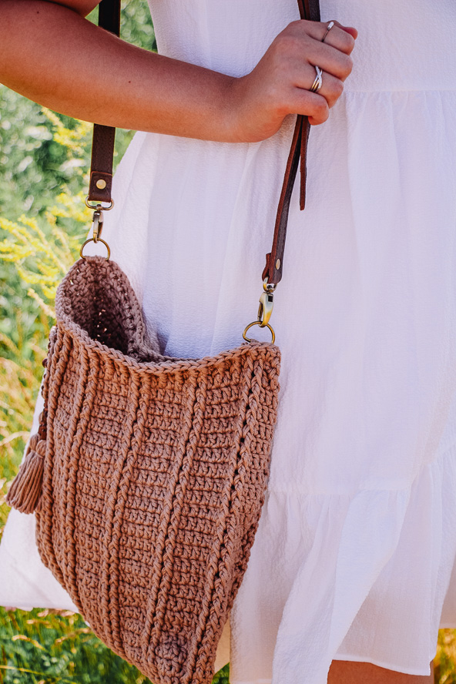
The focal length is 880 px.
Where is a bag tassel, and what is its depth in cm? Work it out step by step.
Pixel: (28, 477)
Opposite edges: (20, 511), (38, 434)
Apparent size = sqrt((38 - 20)^2 + (511 - 434)^2) = 79 px
True size ≈ 8.0 cm
Depth = focal length * true size / apparent size = 880 * 8.0 / 79 = 89.1 cm
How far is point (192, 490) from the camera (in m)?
0.797
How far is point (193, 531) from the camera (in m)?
0.796
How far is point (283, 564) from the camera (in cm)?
82.4
